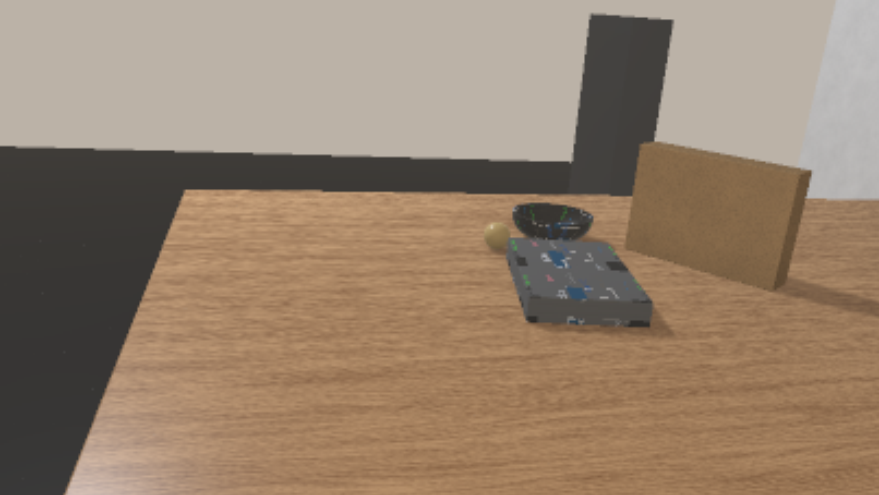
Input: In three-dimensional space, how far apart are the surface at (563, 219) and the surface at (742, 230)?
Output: Roughly 29 cm.
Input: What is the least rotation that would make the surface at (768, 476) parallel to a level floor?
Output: Roughly 0°.
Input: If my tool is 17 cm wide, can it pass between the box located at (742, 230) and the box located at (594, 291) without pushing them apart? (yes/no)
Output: No.
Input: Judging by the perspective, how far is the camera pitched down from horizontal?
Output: Roughly 18°.
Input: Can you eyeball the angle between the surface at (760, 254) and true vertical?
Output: Roughly 0°.
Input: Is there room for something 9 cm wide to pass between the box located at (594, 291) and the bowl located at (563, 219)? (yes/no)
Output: No.
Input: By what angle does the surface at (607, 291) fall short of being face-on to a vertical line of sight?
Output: Roughly 1°.
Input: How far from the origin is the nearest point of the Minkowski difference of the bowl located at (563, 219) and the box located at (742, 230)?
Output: Roughly 5 cm.
